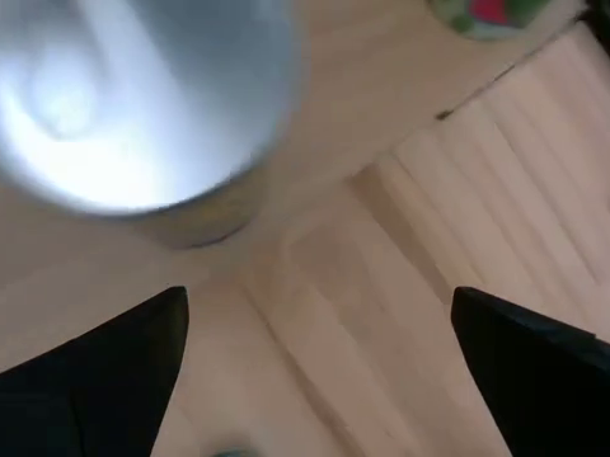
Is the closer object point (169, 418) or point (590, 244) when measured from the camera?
point (169, 418)

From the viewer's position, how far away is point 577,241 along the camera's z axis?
36.6 centimetres

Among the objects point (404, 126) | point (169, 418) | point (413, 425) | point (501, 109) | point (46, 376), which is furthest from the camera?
point (501, 109)

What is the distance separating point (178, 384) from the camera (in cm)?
30.3

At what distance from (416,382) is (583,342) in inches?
10.96

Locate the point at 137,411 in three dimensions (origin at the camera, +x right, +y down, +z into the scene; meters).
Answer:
(-0.031, 0.035, 0.076)

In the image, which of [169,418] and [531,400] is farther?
[169,418]

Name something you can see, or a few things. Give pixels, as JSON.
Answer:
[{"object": "silvery-topped can", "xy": [113, 103]}]

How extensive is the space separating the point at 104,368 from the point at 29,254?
12.7 centimetres

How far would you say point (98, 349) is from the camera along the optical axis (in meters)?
0.068

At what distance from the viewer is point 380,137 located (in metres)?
0.189

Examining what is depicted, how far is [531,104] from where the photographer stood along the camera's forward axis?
0.372m

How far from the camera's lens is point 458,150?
1.170 feet

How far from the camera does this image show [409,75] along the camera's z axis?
0.195m

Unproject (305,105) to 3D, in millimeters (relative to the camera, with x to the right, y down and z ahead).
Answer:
(0, -55, 186)

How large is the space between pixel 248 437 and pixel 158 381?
25.6 centimetres

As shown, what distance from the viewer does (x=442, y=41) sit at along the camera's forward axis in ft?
0.653

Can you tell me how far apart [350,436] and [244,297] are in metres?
0.135
